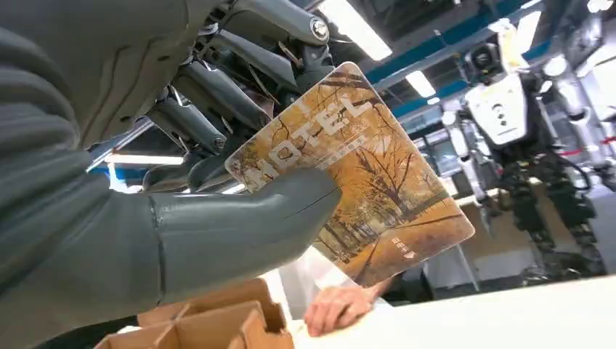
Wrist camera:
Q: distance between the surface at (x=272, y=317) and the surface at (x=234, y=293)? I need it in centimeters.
Roughly 4.0 centimeters.
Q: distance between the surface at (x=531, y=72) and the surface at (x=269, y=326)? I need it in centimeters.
Roughly 193.4 centimeters.
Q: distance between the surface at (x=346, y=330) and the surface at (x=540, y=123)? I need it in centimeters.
Roughly 167.9 centimeters.
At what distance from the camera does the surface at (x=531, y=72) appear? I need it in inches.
It's 64.2 inches away.
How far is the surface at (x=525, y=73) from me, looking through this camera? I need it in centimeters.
Around 163.2 centimeters.
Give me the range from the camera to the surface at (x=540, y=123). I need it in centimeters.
It's roughly 161.1 centimeters from the lens.
